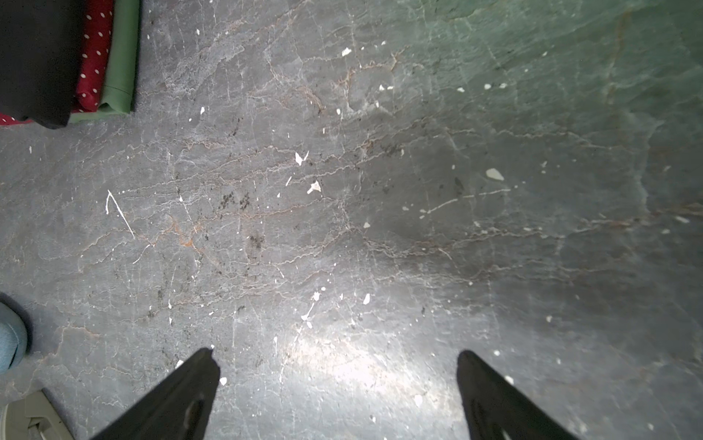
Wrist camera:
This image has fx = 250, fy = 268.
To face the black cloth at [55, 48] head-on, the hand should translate 24.1 centimeters to the left and 11.6 centimeters up.
